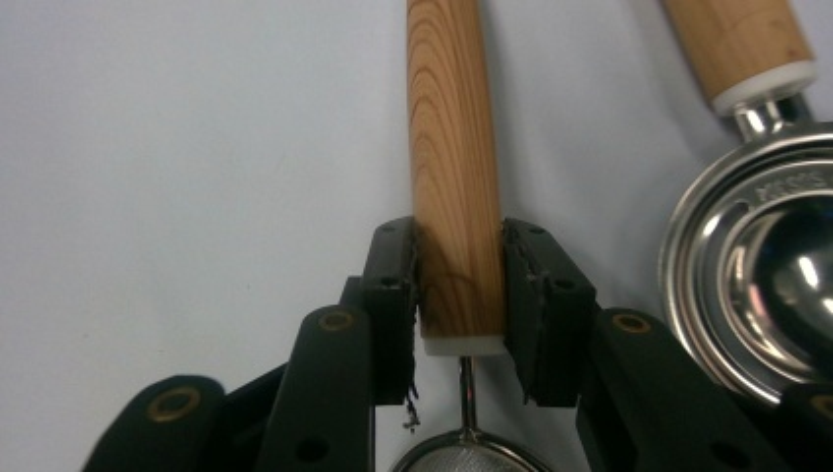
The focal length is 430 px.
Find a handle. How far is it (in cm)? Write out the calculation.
Location: (452, 142)
Edges: (413, 180), (496, 174)
Size in pixels = √((496 - 413)² + (180 - 174)²) = 83 px
Physical size ≈ 1.8 cm
Distance from the camera = focal length × physical size / size in pixels = 430 × 1.8 / 83 = 9.3 cm
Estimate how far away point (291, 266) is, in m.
0.132
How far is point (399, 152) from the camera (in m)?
0.129
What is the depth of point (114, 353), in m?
0.141
